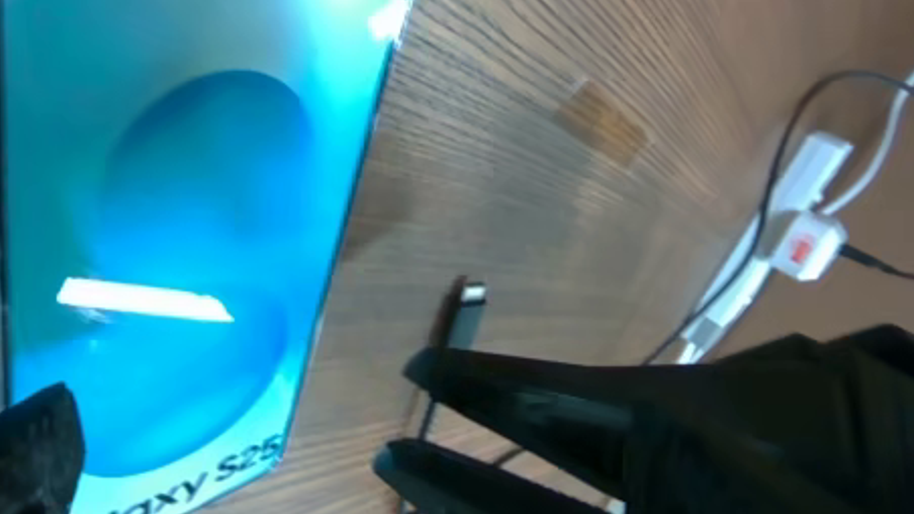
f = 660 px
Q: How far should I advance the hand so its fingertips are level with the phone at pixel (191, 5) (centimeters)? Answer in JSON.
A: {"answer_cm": 2.4}
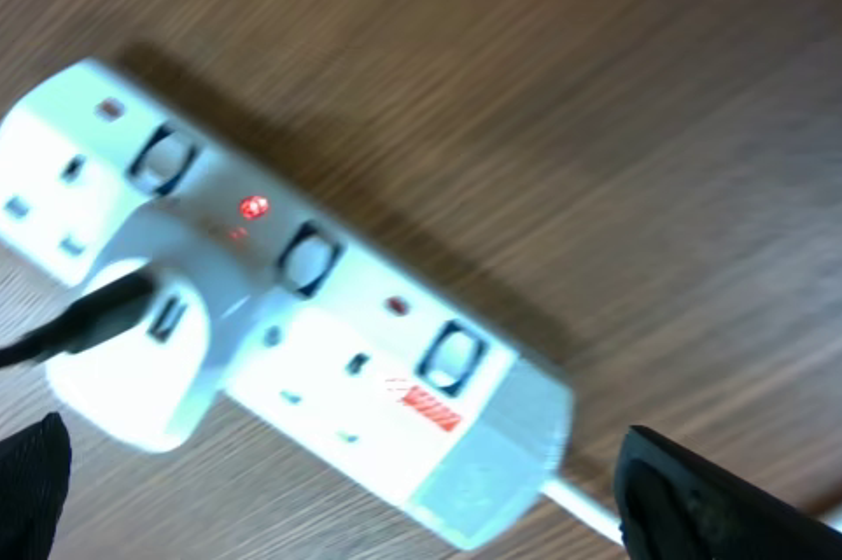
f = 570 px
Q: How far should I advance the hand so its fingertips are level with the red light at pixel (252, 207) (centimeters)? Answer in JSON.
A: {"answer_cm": 9.3}
